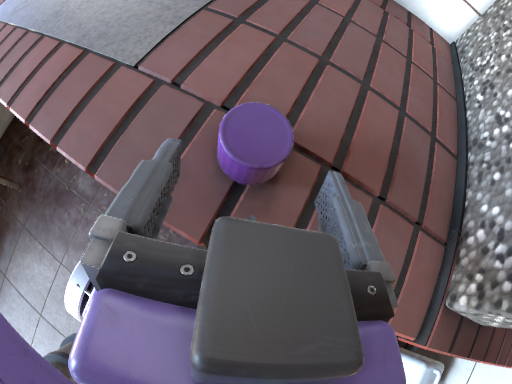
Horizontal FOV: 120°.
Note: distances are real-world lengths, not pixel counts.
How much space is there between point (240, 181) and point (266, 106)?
6.4 cm

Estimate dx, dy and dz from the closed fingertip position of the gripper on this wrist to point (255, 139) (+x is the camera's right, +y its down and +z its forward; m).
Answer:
(0.002, -0.025, 0.016)

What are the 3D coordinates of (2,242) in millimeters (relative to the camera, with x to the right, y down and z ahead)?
(-1421, 283, 821)

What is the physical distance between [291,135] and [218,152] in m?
0.061

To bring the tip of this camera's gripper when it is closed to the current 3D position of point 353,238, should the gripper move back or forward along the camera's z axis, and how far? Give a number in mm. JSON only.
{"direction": "back", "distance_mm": 50}

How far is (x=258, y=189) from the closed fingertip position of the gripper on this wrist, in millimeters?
50

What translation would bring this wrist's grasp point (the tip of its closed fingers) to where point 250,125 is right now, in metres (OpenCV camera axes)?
(-0.002, -0.036, 0.019)

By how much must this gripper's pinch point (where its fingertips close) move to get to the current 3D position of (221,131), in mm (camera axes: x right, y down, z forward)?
(-23, -31, 14)

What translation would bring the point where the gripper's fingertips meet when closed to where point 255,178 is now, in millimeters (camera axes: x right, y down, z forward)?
(2, 2, 32)

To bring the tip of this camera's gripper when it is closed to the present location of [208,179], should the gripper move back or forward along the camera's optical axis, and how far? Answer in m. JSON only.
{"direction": "forward", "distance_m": 0.044}

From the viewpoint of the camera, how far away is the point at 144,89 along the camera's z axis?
21.4 cm

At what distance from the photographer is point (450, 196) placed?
0.246 m

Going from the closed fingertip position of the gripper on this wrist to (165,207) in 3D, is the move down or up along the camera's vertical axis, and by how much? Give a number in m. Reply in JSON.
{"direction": "down", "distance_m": 0.021}

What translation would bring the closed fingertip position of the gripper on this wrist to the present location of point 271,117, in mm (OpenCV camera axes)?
(14, -44, 23)

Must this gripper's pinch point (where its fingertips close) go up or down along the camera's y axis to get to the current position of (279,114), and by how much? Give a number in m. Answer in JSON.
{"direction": "up", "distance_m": 0.047}

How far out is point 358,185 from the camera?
22.8cm

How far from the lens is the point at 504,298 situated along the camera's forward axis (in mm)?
121

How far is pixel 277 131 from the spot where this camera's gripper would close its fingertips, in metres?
0.043

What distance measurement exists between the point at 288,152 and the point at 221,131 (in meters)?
0.051

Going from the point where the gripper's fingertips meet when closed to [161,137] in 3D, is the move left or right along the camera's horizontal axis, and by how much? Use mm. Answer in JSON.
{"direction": "left", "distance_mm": 83}
